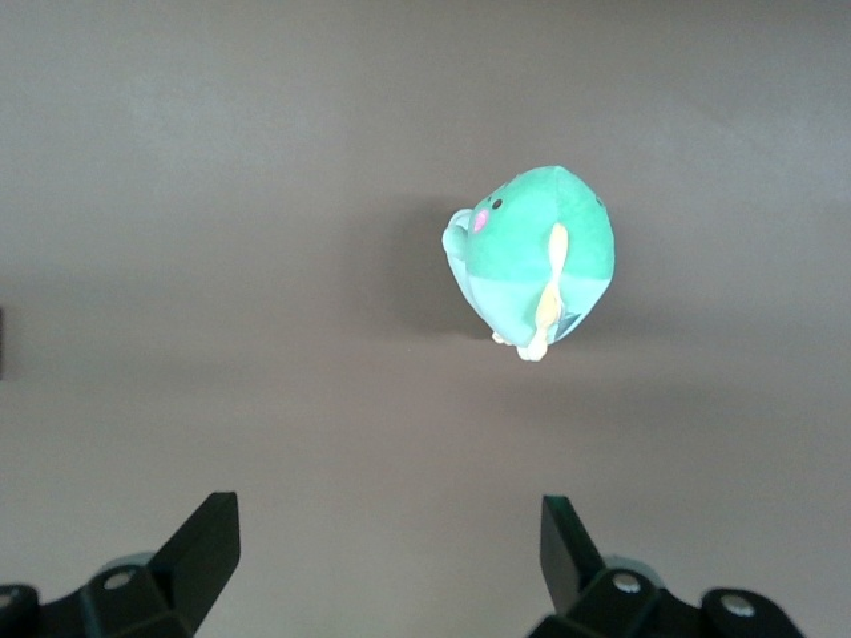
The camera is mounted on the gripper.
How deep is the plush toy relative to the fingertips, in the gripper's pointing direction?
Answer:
17.4 centimetres.
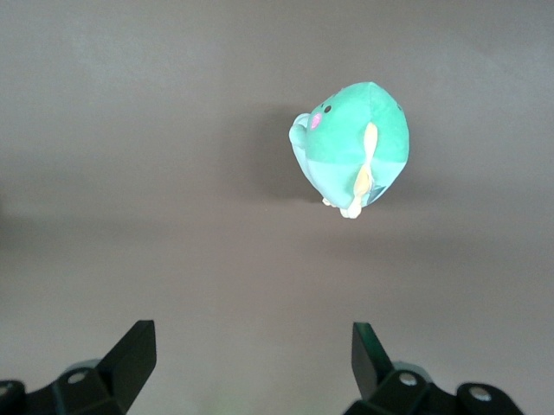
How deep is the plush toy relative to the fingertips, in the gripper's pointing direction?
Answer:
15.3 centimetres.
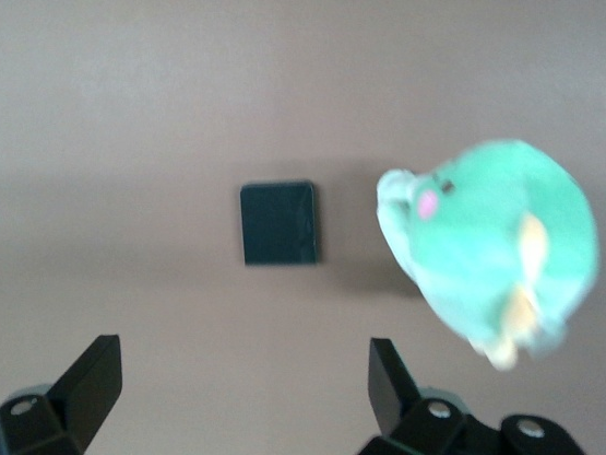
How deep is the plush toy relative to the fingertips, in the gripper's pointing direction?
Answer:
6.6 centimetres.
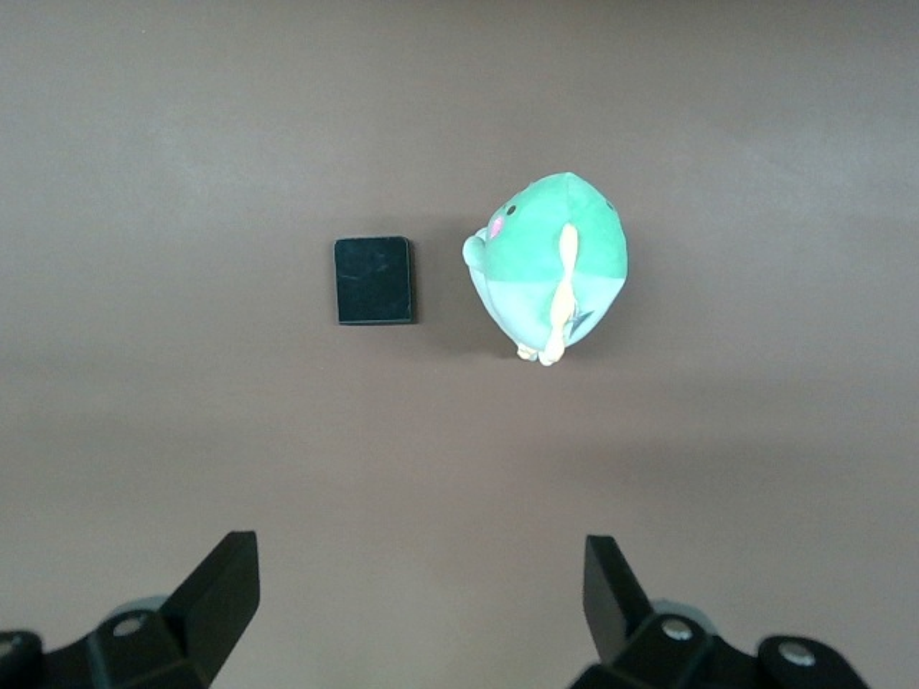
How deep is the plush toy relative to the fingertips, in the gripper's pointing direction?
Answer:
21.6 centimetres.
